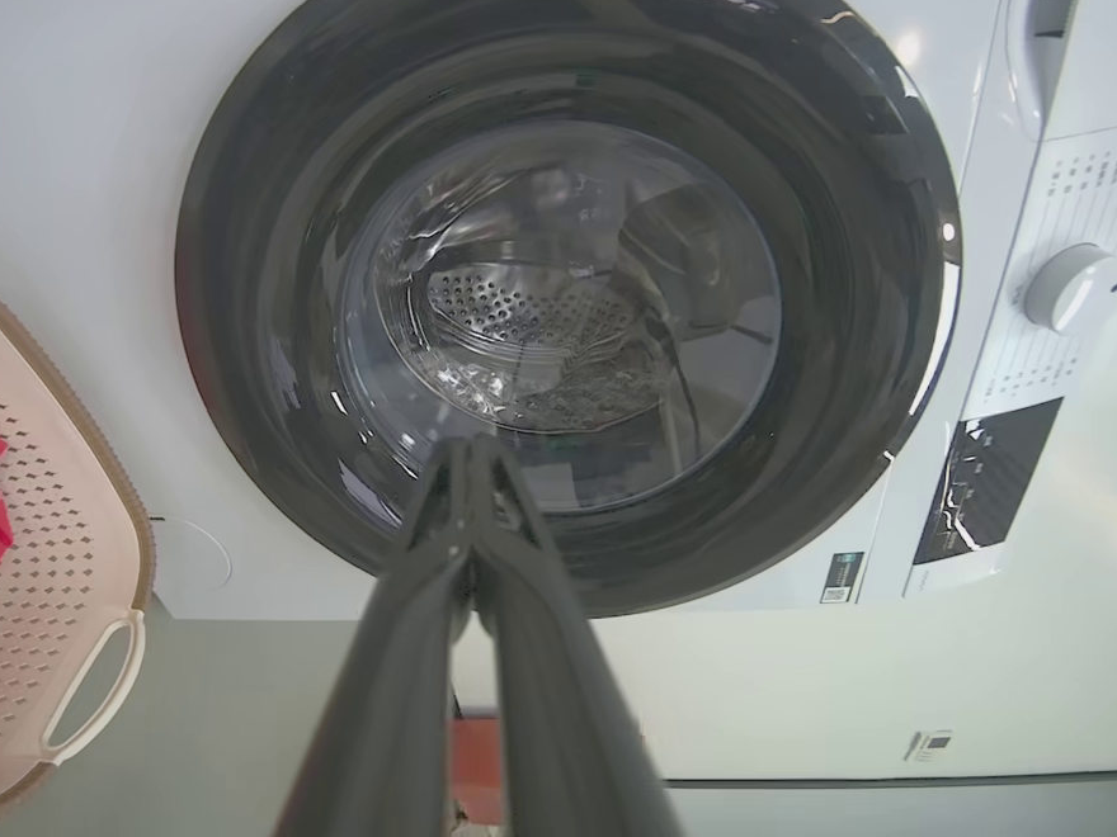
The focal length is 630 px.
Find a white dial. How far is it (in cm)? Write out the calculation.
Position in the image: (1074, 287)
Edges: (1050, 329), (1100, 248)
Apparent span = √((1100 - 1050)² + (329 - 248)²) = 95 px
True span ≈ 5.7 cm
Depth = focal length × true span / apparent span = 630 × 5.7 / 95 = 37.8 cm
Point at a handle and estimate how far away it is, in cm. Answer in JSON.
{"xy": [53, 752], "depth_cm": 40.0}
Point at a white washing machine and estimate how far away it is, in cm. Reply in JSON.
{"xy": [651, 198], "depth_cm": 39.4}
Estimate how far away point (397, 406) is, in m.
0.515
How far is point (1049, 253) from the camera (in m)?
0.394
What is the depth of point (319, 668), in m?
1.079
